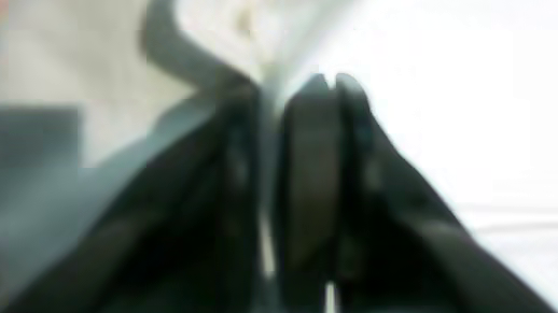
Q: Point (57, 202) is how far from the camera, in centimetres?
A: ~17 cm
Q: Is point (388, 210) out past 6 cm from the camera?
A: Yes
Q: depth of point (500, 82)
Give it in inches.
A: ~9 in
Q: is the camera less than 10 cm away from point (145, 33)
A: No
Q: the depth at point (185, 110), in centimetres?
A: ~17 cm
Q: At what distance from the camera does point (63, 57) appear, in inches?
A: ~6 in
